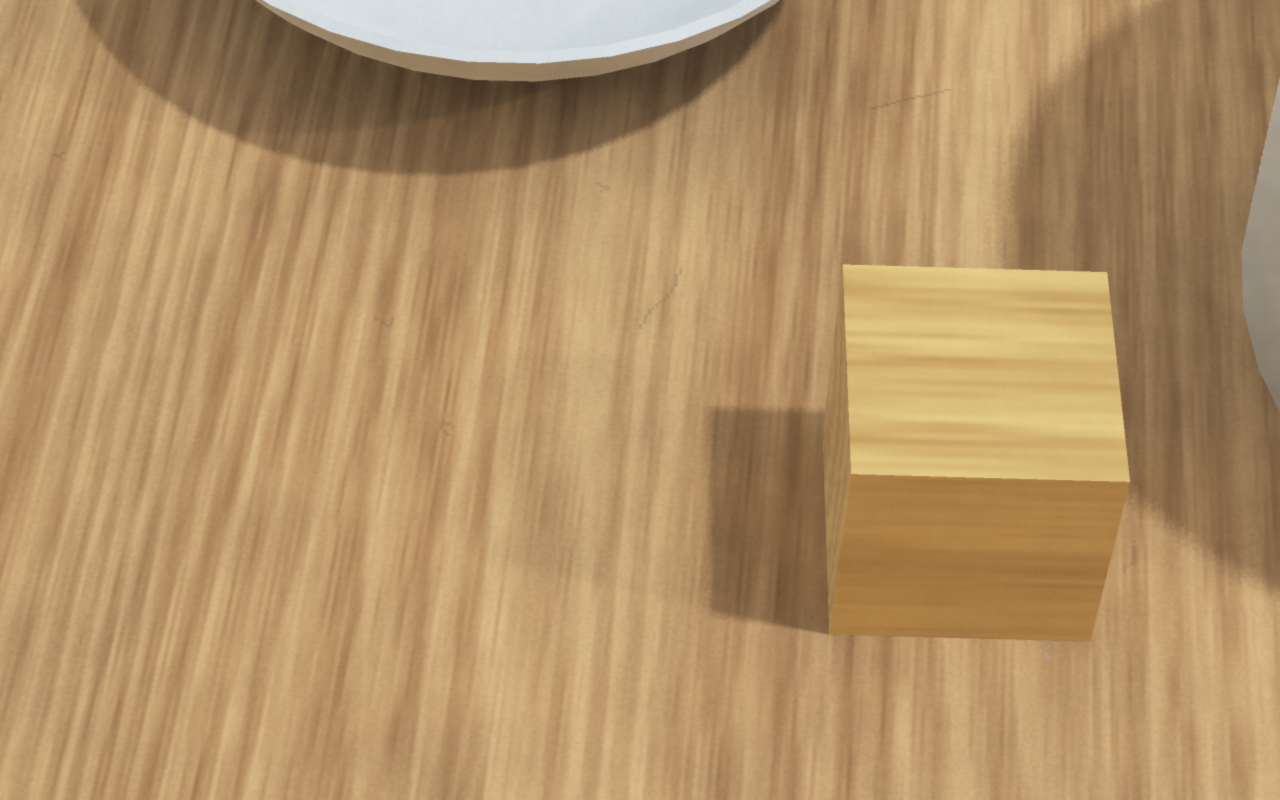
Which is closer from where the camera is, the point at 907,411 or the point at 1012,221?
the point at 907,411

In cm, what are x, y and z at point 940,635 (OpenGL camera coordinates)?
(5.1, -4.0, -54.2)

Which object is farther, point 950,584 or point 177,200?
point 177,200

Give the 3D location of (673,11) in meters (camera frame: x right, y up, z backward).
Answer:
(0.007, 0.076, -0.627)

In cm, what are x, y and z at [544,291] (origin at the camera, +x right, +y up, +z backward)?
(-1.8, 2.0, -58.9)

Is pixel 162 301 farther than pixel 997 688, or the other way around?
pixel 162 301

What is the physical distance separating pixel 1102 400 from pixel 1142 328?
72mm

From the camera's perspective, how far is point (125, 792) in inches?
20.40

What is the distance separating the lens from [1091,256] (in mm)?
599

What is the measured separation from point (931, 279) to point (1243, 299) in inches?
3.36

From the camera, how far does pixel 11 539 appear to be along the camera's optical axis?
549 mm

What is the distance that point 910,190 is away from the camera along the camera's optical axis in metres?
0.608

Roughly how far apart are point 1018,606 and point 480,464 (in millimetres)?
98

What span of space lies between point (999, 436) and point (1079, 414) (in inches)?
0.56

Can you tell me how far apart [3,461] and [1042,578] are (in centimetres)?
18.1

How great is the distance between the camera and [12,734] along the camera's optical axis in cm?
52.5

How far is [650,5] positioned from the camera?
2.071 feet

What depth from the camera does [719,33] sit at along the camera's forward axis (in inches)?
23.32

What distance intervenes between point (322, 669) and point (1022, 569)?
0.117 metres

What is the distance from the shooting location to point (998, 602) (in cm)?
53.5

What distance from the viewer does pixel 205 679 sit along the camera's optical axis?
20.97 inches
